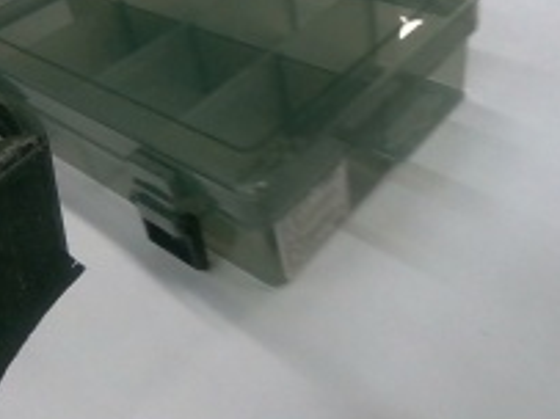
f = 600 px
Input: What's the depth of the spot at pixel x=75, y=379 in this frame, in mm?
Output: Looks like 183 mm.
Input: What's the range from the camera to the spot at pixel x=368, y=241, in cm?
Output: 20.6 cm, roughly.
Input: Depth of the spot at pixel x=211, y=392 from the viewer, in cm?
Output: Maybe 17.2 cm.
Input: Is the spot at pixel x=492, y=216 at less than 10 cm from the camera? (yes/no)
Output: no
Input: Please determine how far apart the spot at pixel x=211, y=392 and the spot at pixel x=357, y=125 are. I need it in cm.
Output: 9.1 cm
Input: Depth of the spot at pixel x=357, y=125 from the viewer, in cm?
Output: It's about 18.9 cm away.
